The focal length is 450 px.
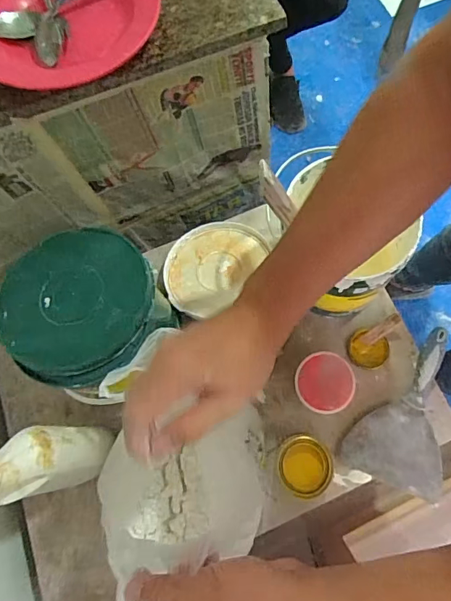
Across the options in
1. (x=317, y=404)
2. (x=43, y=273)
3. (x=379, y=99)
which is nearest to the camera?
(x=379, y=99)

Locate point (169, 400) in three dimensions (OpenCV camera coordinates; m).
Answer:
(-0.039, 0.072, 0.344)

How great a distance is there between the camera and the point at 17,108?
0.504 m

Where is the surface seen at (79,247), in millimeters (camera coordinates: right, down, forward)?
(-171, -65, 543)

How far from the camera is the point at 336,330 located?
27.40 inches

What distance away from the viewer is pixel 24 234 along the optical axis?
2.518ft

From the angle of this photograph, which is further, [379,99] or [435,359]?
[435,359]

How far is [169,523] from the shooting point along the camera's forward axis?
594mm

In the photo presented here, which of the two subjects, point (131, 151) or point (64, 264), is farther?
point (131, 151)

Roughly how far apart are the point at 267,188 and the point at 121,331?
224mm

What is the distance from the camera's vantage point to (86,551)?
2.200 feet

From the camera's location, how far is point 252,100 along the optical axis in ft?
2.131

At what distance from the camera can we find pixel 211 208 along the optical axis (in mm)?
907

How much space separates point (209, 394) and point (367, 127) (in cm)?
23.8

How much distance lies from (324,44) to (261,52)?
129.8 centimetres

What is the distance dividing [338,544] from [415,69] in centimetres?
106.2

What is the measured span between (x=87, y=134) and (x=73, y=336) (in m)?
0.277

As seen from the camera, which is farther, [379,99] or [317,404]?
[317,404]

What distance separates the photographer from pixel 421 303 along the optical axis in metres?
1.324

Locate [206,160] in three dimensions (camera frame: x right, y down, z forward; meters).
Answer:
(-0.032, -0.241, 0.750)

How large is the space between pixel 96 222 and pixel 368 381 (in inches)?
20.79

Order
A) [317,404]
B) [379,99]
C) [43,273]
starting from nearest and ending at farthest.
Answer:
[379,99] < [43,273] < [317,404]

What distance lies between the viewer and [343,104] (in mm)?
1543
